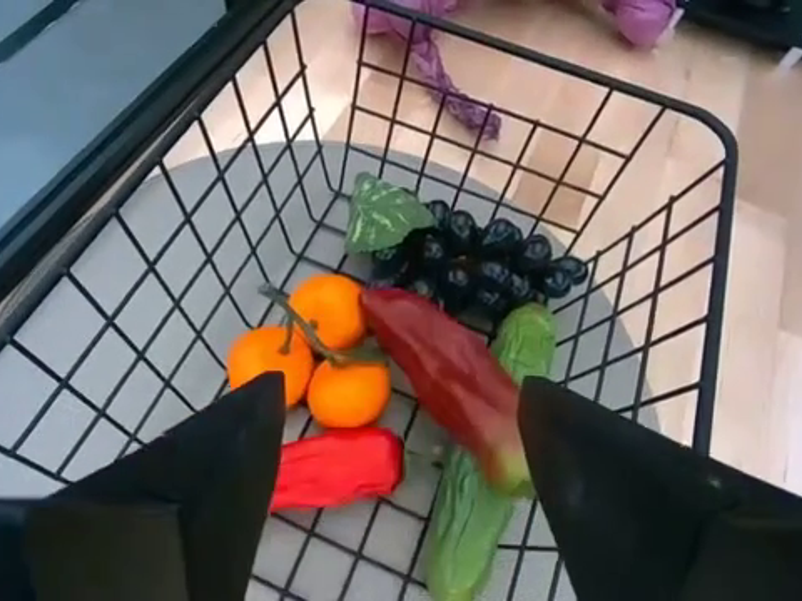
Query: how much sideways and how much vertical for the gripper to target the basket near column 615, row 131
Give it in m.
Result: right: 0.209, up: 0.037
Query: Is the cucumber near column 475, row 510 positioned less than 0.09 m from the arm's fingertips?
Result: No.
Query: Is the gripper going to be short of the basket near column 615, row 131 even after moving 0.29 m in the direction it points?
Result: Yes.
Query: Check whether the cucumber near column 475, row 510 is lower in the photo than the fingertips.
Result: Yes.
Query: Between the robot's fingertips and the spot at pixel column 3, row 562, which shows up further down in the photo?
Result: The spot at pixel column 3, row 562.
